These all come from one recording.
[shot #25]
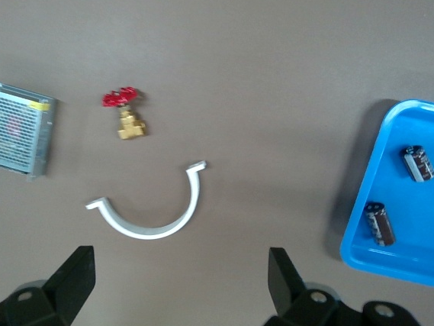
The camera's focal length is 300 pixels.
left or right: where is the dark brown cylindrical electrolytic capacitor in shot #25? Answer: right
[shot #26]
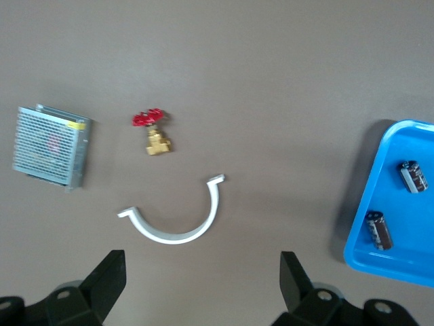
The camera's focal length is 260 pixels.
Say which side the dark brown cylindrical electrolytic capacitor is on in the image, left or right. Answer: right
